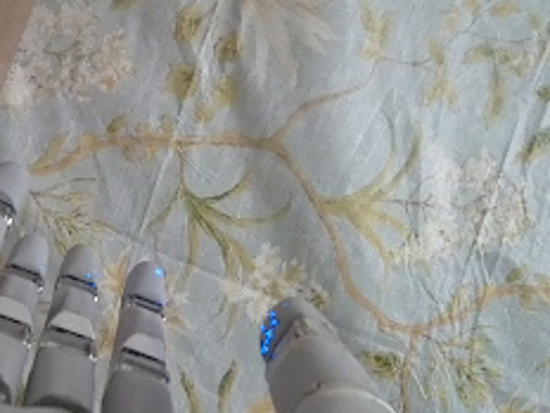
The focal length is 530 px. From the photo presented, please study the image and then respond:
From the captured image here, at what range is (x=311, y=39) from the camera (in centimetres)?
56.9

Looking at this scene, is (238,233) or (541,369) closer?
(238,233)

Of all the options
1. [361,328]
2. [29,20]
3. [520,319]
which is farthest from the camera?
[520,319]

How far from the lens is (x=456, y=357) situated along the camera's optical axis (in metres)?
0.618

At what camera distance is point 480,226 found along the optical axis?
25.01 inches

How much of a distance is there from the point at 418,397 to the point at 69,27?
497mm

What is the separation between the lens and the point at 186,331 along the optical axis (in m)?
0.527

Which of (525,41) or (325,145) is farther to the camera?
(525,41)

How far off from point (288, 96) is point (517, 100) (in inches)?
9.51

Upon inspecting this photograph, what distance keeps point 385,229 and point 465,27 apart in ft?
0.660

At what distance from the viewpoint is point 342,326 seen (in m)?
0.571

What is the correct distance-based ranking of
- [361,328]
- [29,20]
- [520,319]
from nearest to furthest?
[29,20]
[361,328]
[520,319]

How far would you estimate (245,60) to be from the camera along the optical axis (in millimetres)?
556

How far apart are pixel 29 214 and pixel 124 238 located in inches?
3.83

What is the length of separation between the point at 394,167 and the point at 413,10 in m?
0.141

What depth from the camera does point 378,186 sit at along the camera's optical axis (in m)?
0.590

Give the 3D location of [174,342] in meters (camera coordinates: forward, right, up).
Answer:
(0.522, -0.101, -0.127)

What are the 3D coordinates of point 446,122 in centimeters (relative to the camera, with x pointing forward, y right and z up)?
(62.5, 15.8, 7.2)

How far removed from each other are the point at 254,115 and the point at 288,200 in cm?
8.5

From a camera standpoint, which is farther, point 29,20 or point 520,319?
point 520,319

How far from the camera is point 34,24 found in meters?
0.500

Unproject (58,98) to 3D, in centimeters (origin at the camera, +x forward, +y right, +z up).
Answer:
(50.0, -21.2, 10.1)

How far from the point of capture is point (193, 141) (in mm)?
540
